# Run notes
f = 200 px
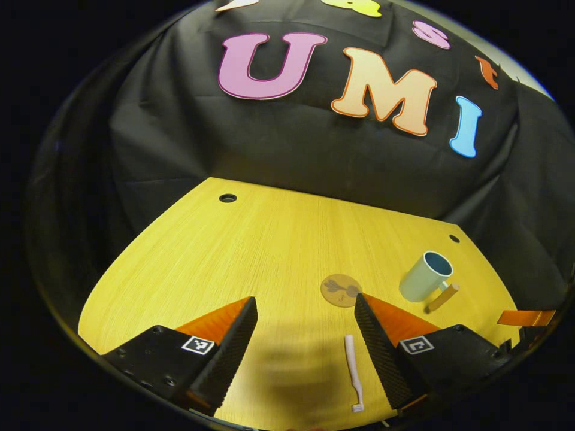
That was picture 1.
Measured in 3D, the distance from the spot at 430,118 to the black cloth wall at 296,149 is 18 inches.
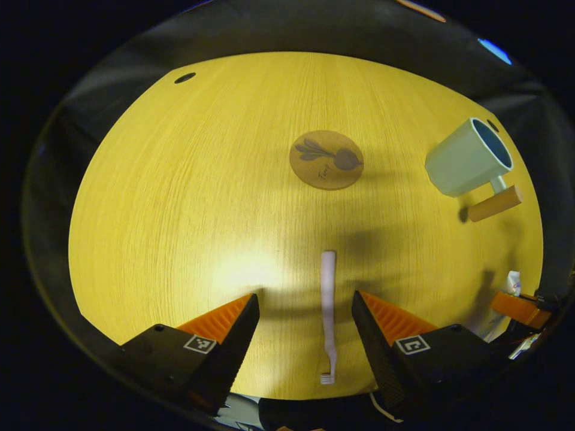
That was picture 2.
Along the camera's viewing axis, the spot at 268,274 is 6 inches out.
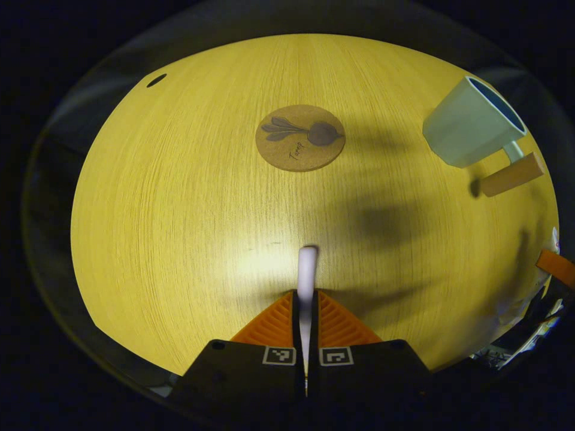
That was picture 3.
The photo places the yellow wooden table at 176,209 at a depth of 6 inches.
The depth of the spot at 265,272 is 5 inches.
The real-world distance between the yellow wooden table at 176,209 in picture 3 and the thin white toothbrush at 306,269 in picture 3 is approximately 5 inches.
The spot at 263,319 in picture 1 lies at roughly 9 inches from the camera.
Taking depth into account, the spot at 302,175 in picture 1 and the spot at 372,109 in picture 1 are 13 inches apart.
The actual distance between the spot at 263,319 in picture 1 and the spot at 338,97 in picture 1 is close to 24 inches.
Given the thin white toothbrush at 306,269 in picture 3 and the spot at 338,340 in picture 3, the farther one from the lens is the thin white toothbrush at 306,269 in picture 3.
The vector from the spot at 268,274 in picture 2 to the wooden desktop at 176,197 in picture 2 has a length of 5 inches.
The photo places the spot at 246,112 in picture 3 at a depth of 6 inches.
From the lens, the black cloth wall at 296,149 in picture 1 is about 22 inches away.
